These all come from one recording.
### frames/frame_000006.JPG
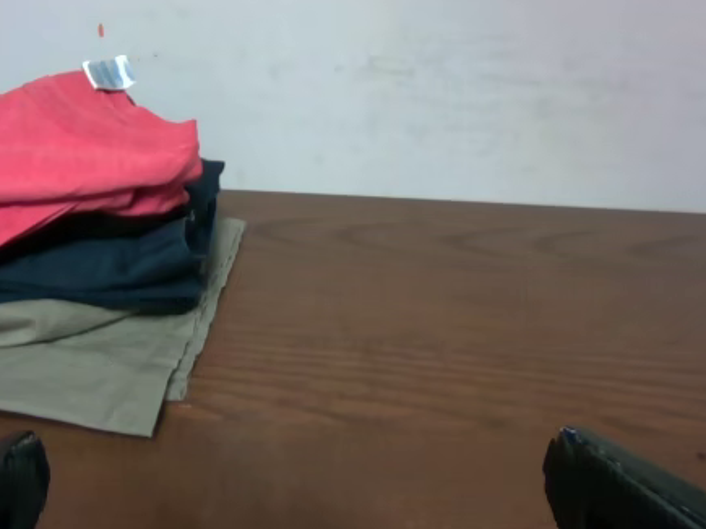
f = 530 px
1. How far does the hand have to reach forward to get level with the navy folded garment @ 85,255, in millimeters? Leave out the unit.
235
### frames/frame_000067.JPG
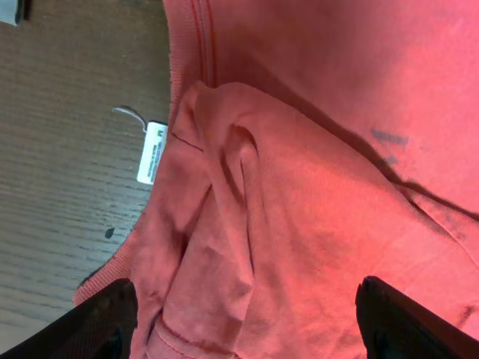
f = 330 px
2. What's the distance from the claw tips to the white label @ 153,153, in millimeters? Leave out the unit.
100
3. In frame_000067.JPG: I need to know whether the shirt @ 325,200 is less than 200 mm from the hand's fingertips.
yes
